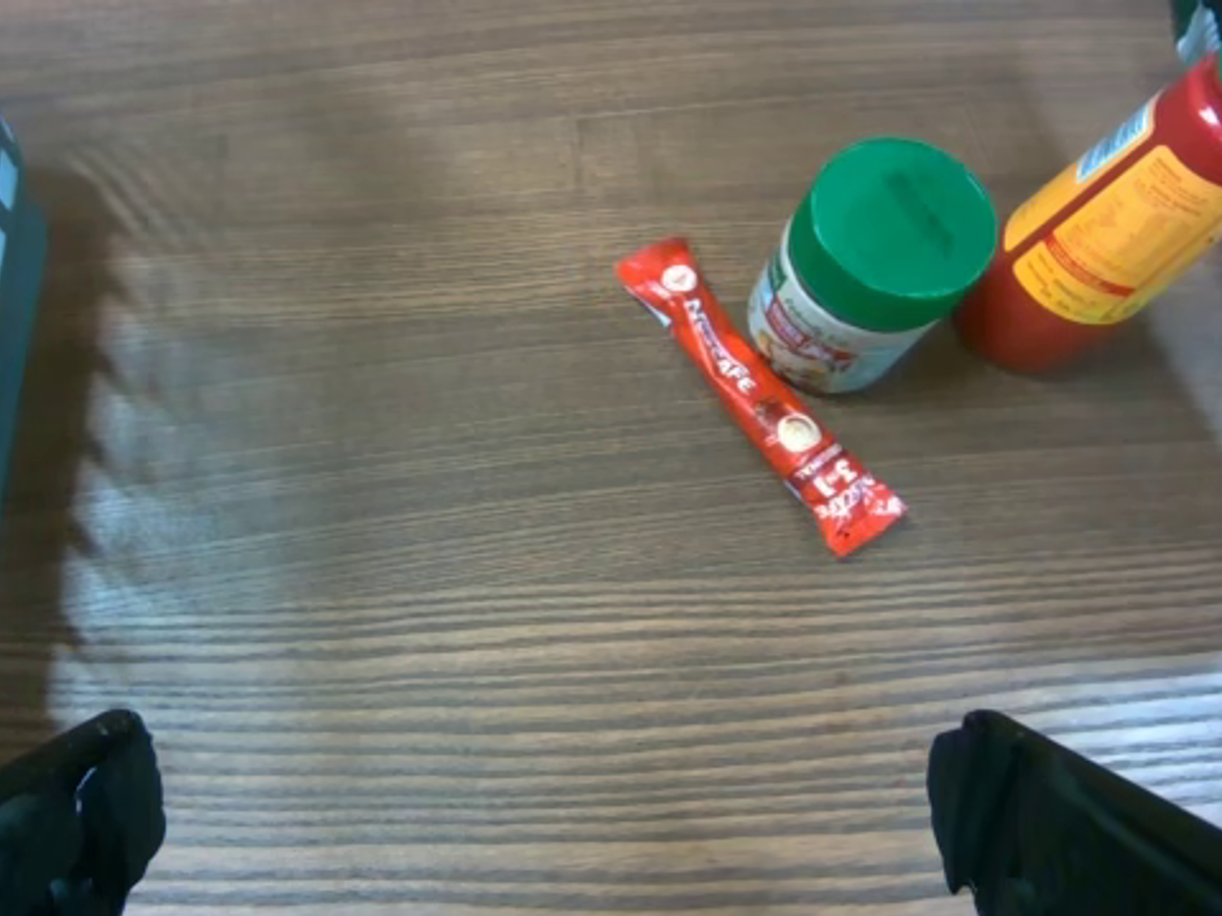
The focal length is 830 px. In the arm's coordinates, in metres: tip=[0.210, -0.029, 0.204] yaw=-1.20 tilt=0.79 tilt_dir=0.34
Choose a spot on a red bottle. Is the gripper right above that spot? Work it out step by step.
Red bottle: at (1131, 192)
Spot straight below the gripper: (534, 749)
Gap right in the image ~ 0.191 m
Gap up in the image ~ 0.171 m
Image right, in the arm's axes = (cos(yaw), sin(yaw)) = (cos(-1.20), sin(-1.20)) = (0.362, -0.932)
Image up, in the arm's axes = (-sin(yaw), cos(yaw)) = (0.932, 0.362)
Move = gap right * image right + gap up * image up = 0.191 * (0.362, -0.932) + 0.171 * (0.932, 0.362) = (0.229, -0.116) m
New position = tip + move = (0.210, -0.029) + (0.229, -0.116) = (0.439, -0.145) m
Distance to move = sqrt(0.229**2 + (-0.116)**2) = 0.257 m
Lined up (within 0.02 m)? 0.257 >= 0.02, so no
